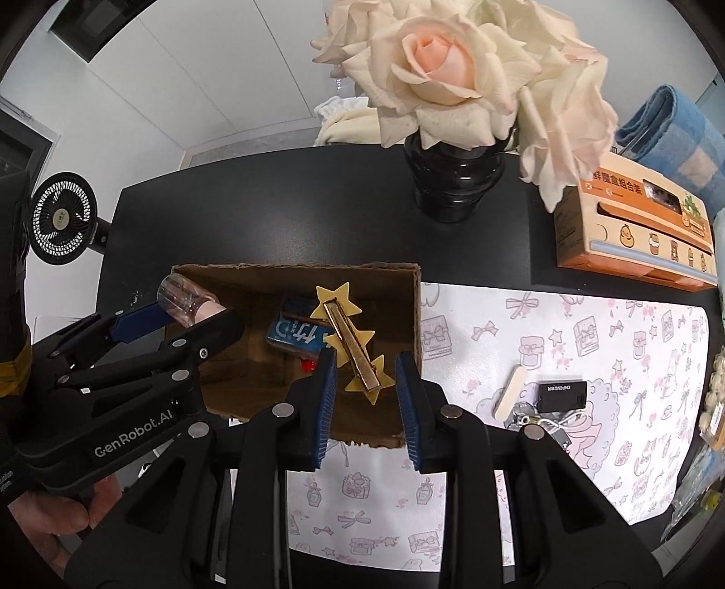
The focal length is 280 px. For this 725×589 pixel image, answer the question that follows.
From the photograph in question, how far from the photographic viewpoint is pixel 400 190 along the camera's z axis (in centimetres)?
29.3

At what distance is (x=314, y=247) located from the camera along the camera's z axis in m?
0.302

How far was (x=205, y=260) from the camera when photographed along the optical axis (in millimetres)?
324

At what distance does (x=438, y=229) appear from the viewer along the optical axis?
0.930 feet

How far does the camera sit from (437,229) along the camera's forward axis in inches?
11.17

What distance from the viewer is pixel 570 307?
24.9 centimetres

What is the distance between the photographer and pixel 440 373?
265 mm

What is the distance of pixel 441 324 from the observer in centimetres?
27.1

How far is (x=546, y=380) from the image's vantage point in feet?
0.798
